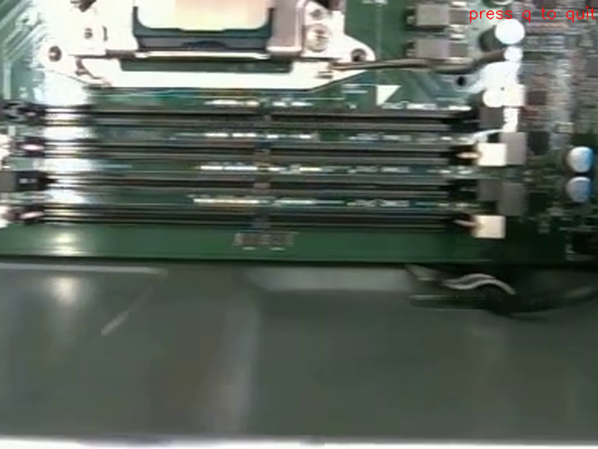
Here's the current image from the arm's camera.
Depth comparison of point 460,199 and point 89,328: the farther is point 460,199.
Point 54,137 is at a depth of 18.4 cm.
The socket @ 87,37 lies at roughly 18.0 cm from the camera.
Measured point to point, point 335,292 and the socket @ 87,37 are 10.6 cm apart.
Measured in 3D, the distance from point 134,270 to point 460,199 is 10.1 cm.
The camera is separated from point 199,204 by 18.9 cm.
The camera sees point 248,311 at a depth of 14.8 cm.
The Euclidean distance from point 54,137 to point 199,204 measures 4.9 cm.
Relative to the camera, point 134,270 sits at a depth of 18.5 cm.
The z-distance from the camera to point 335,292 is 17.7 cm.
